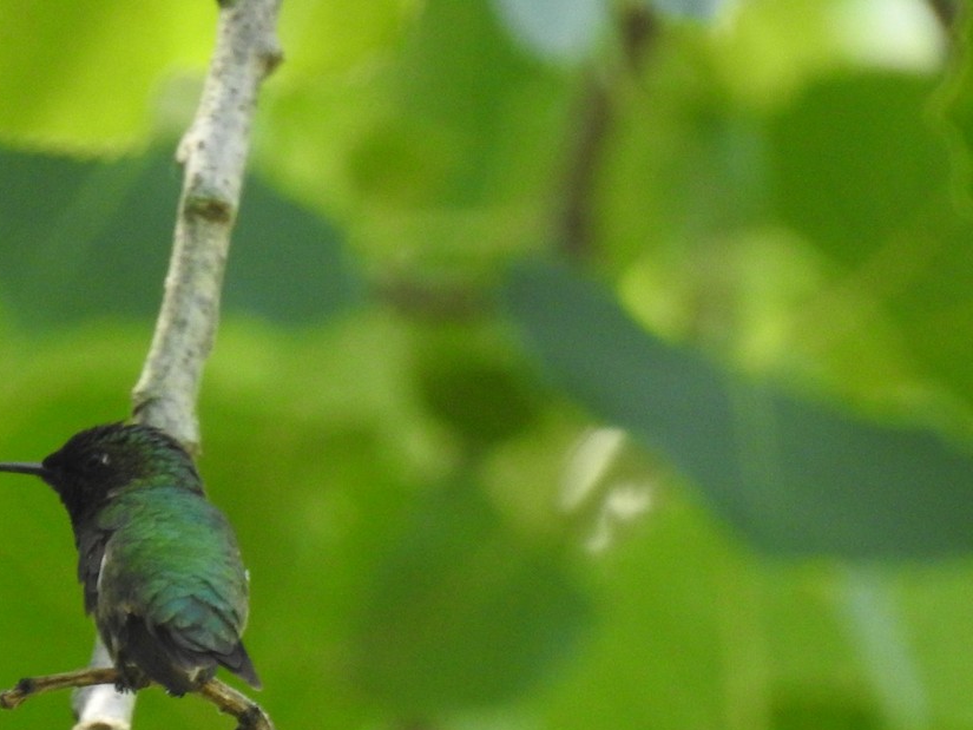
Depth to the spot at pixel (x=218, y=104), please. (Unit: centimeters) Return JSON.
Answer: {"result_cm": 39.2}
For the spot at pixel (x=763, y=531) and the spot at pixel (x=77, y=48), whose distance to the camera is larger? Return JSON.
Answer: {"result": "spot at pixel (x=763, y=531)"}
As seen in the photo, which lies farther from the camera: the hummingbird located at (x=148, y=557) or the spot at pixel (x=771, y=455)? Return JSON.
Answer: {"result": "spot at pixel (x=771, y=455)"}
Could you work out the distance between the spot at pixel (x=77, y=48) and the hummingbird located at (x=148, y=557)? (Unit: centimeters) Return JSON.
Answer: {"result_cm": 9.3}
